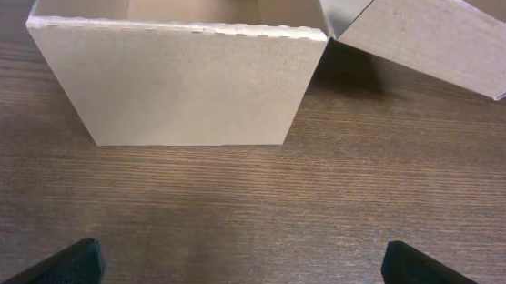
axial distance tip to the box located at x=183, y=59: 7.5 cm
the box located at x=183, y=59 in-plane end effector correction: 3.0 cm left / 5.0 cm up
